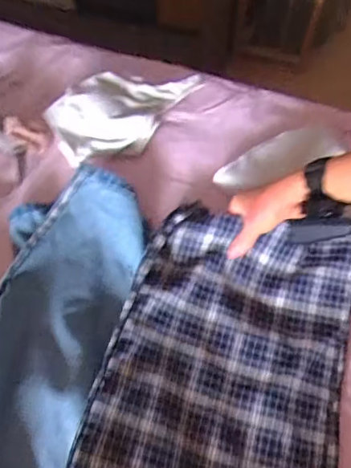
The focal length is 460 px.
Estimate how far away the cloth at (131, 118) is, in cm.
74.0
